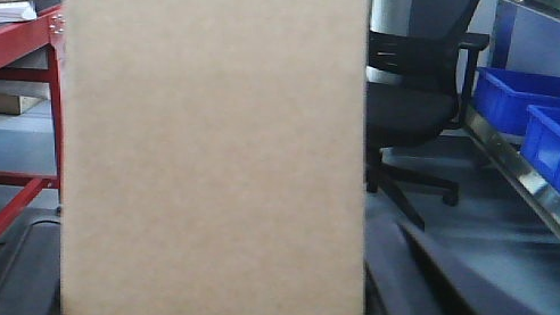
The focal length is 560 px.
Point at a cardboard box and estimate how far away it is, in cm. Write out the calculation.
Location: (212, 80)
Opposite edges: (67, 125), (362, 125)
Size in the image = 362 − 67 = 295 px
Physical size ≈ 4.4 cm
Distance from the camera = focal length × physical size ÷ size in the image = 560 × 4.4 ÷ 295 = 8.4 cm
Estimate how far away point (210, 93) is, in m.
0.083
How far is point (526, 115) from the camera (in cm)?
196.9
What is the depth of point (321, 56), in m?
0.082
